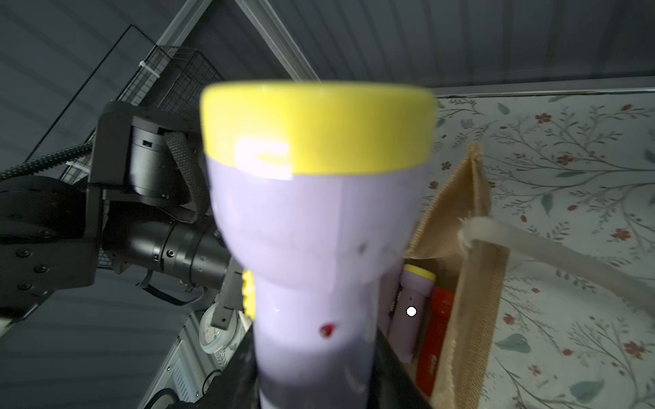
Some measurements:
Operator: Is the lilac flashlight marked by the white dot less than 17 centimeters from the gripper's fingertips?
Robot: Nope.
